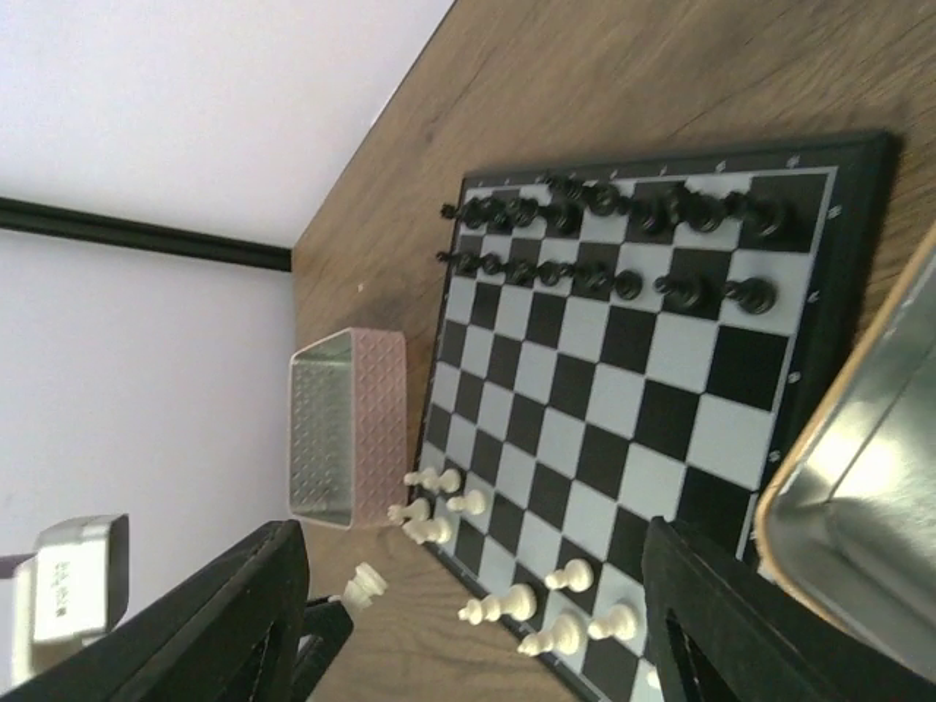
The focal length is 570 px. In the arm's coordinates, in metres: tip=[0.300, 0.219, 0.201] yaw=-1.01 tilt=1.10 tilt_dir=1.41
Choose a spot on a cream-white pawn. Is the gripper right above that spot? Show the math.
Cream-white pawn: at (576, 576)
Going straight down, the gripper lands at: (916, 510)
Gap right in the picture ≈ -0.144 m
Gap up in the picture ≈ -0.042 m
Picture right, in the arm's axes = (cos(yaw), sin(yaw)) = (cos(-1.01), sin(-1.01)) = (0.532, -0.847)
Picture up, in the arm's axes = (-sin(yaw), cos(yaw)) = (0.847, 0.532)
Move = gap right × picture right + gap up × picture up = -0.144 × (0.532, -0.847) + (-0.042) × (0.847, 0.532) = (-0.112, 0.100) m
Target = tip + move = (0.300, 0.219) + (-0.112, 0.100) = (0.188, 0.319) m
Distance to move = √((-0.112)² + 0.100²) = 0.150 m
Lined up (within 0.02 m)? 0.150 ≥ 0.02, so no
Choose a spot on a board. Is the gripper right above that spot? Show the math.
Board: at (603, 413)
Going straight down, the gripper lands at: (916, 510)
Gap right in the picture ≈ -0.126 m
Gap up in the picture ≈ 0.042 m
Picture right, in the arm's axes = (cos(yaw), sin(yaw)) = (cos(-1.01), sin(-1.01)) = (0.532, -0.847)
Picture up, in the arm's axes = (-sin(yaw), cos(yaw)) = (0.847, 0.532)
Move = gap right × picture right + gap up × picture up = -0.126 × (0.532, -0.847) + 0.042 × (0.847, 0.532) = (-0.031, 0.129) m
Target = tip + move = (0.300, 0.219) + (-0.031, 0.129) = (0.269, 0.348) m
Distance to move = √((-0.031)² + 0.129²) = 0.133 m
Lined up (within 0.02 m)? 0.133 ≥ 0.02, so no
